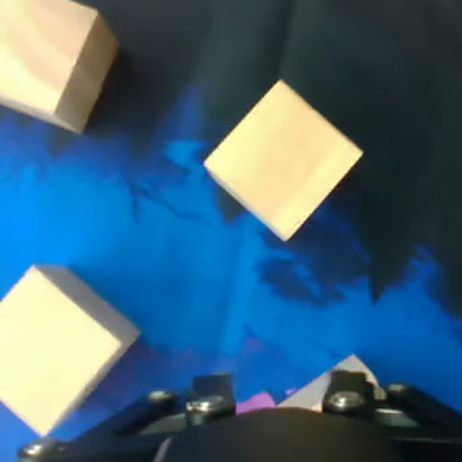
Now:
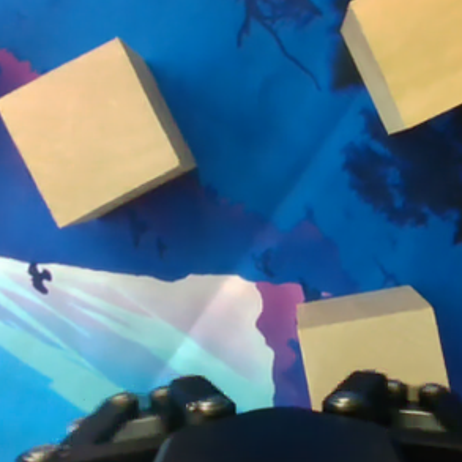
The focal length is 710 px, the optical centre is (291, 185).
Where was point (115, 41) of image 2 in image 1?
[33, 268]
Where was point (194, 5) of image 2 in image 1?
[88, 205]
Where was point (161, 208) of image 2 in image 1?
[126, 380]
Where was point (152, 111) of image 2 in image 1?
[83, 310]
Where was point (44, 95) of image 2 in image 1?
out of view
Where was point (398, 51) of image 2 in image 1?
[256, 182]
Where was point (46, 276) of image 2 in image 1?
out of view
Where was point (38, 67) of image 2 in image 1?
out of view
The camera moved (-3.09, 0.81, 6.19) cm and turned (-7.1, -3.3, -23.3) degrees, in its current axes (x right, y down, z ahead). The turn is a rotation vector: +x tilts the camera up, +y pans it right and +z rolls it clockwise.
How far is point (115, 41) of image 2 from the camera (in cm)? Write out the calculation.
Same point in image 1: (33, 268)
Lens distortion: small
Without the rotation = (33, 268) rotated by (7.1, 3.3, 23.3) degrees = (83, 83)
Shift in y = 83 - 41 = 42 px
Pixels from centre = 83 - 185 = -102 px
Depth = (focal length * move down - pixels from centre * move ahead) / shift = (710 * 0.81 - (-102) * 6.19) / 42 = (575.1 - (-631.38)) / 42 = 1206.48 / 42 = 28.7 cm
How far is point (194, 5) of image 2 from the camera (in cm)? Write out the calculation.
Same point in image 1: (88, 205)
Lens distortion: small
Without the rotation = (88, 205) rotated by (7.1, 3.3, 23.3) degrees = (155, 46)
Shift in y = 46 - 5 = 41 px
Pixels from centre = 46 - 185 = -139 px
Depth = (focal length * move down - pixels from centre * move ahead) / shift = (710 * 0.81 - (-139) * 6.19) / 41 = (575.1 - (-860.41)) / 41 = 1435.51 / 41 = 35.0 cm
